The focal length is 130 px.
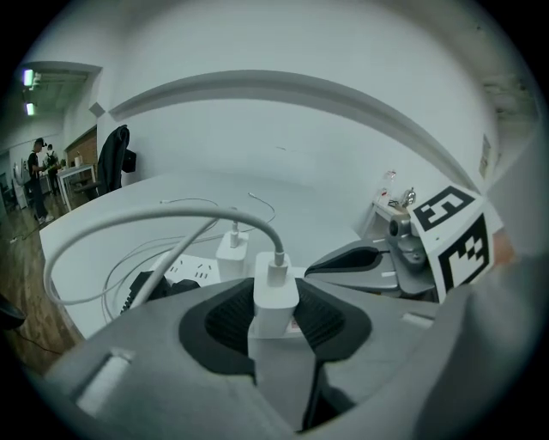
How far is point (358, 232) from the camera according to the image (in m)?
1.12

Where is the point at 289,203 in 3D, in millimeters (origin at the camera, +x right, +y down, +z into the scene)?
(64, -62, 538)

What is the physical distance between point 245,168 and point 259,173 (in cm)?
12.2

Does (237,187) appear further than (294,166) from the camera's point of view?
No

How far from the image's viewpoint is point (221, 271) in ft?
0.40

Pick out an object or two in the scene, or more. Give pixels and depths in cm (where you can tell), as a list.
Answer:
- cable [127, 216]
- power strip [190, 271]: 14.3 cm
- white charger [277, 289]

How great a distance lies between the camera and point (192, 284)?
11.0cm

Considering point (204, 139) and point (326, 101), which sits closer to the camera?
point (326, 101)

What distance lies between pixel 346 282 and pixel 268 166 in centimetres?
100.8

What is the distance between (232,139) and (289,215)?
89.2cm

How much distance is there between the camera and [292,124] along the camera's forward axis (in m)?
0.83

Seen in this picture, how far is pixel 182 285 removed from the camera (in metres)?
0.10

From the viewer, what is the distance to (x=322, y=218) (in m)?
0.45

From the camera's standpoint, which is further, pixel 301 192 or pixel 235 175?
pixel 235 175

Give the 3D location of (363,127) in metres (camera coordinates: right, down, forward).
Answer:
(0.684, -0.694, 0.757)

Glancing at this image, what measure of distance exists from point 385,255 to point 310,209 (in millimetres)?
410

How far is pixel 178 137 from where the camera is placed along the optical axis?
3.108 ft

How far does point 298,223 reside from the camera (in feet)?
1.27
